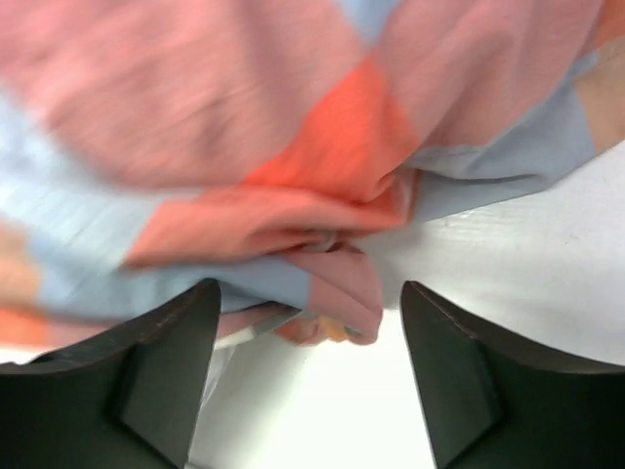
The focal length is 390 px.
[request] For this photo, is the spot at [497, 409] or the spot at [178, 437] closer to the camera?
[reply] The spot at [497, 409].
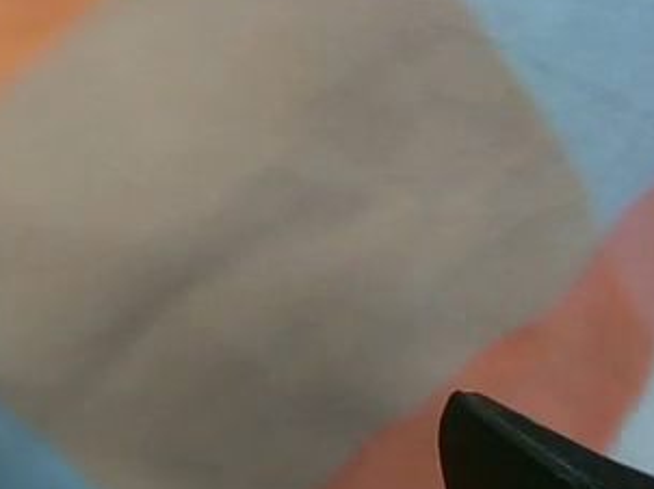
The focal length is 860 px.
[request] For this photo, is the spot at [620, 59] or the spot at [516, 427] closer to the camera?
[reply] The spot at [516, 427].
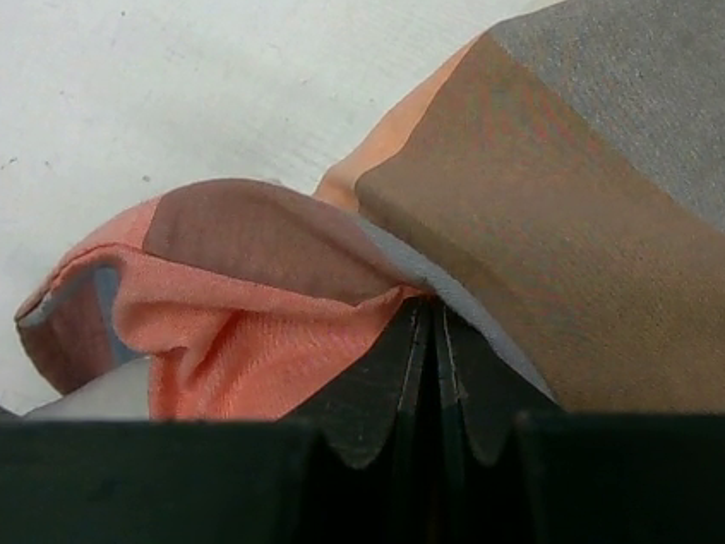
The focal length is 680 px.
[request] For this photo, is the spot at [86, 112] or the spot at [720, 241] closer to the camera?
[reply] The spot at [720, 241].
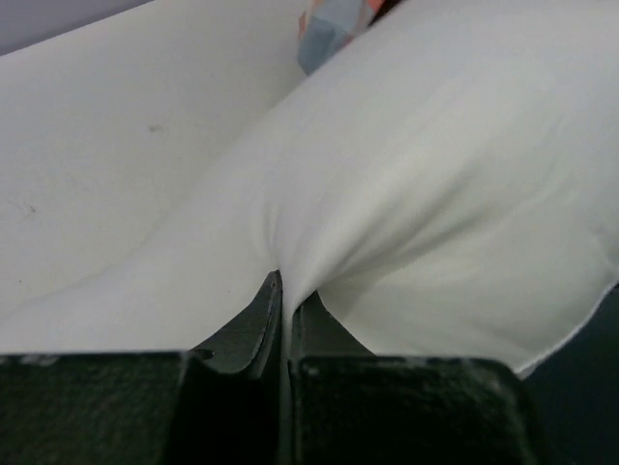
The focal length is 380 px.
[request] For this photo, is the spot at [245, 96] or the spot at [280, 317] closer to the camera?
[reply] The spot at [280, 317].
